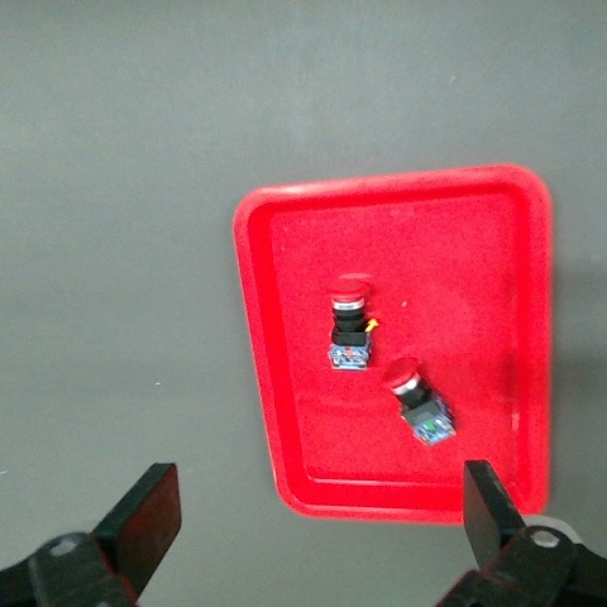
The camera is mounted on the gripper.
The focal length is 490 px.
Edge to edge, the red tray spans 26.9 cm.
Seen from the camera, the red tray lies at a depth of 43.0 cm.
